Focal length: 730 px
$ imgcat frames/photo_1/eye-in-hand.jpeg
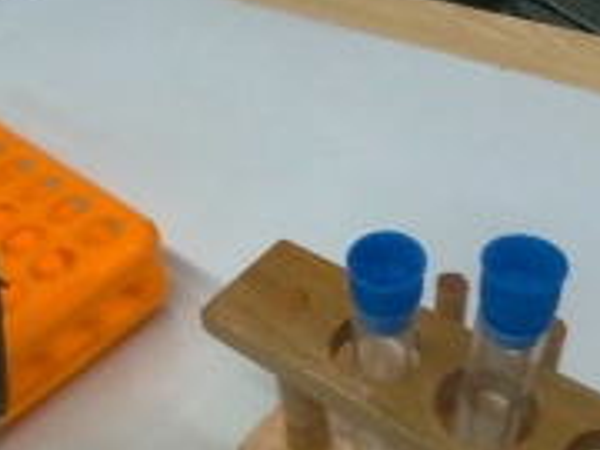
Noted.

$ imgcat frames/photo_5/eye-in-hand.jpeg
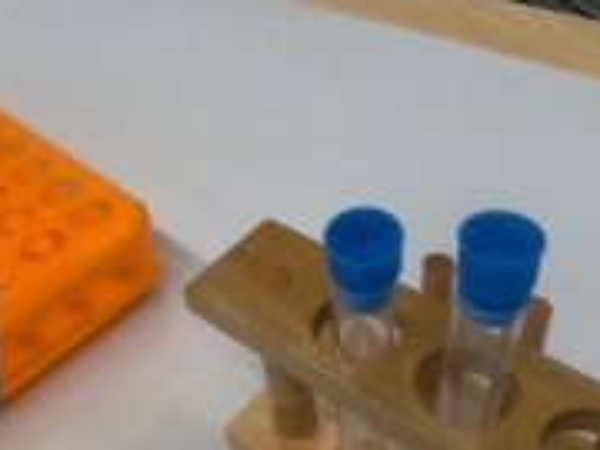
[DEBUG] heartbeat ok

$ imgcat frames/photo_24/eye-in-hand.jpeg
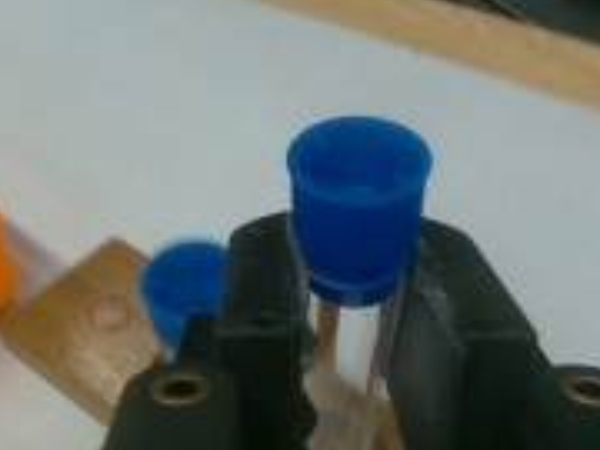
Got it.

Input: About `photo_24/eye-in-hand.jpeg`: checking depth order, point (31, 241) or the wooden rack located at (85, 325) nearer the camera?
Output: the wooden rack located at (85, 325)
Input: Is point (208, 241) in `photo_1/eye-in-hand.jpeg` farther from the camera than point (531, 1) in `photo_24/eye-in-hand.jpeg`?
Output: nope
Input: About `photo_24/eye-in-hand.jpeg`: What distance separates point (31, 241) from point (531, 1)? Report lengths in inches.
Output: ~67.6 in
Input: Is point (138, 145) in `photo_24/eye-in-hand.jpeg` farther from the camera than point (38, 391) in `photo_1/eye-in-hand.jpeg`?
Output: yep
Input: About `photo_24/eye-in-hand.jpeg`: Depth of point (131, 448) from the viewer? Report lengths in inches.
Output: ~2.4 in
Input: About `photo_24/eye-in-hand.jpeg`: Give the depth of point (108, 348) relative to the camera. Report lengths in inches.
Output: ~5.8 in
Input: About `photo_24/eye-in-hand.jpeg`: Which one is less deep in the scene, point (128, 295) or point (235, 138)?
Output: point (128, 295)
